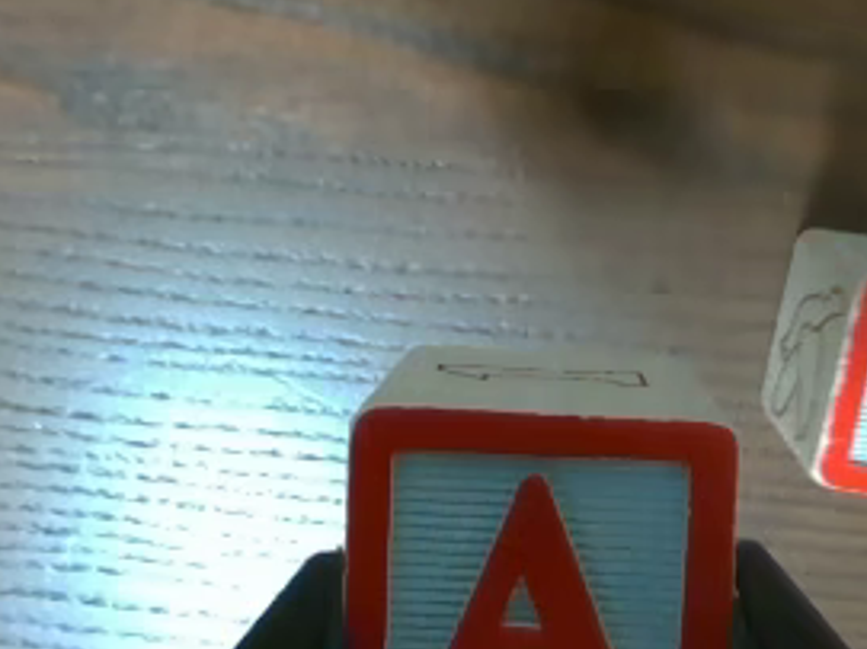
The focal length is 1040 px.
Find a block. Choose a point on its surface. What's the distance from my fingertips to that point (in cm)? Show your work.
Where the fingertips would meet: pixel (515, 632), depth ~ 9.5 cm
Block: pixel (545, 461), depth ~ 7.9 cm
Forward = object depth - fingertip depth = 7.9 - 9.5 = -1.6 cm
Right of the fingertips ~ 0.2 cm
Down from the fingertips ~ -1.9 cm
Total distance = sqrt(forward**2 + right**2 + down**2) = sqrt((-1.6)**2 + 0.2**2 + (-1.9)**2) = 2.5 cm
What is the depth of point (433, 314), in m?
0.163
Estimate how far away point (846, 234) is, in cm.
15.7
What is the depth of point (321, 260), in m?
0.161
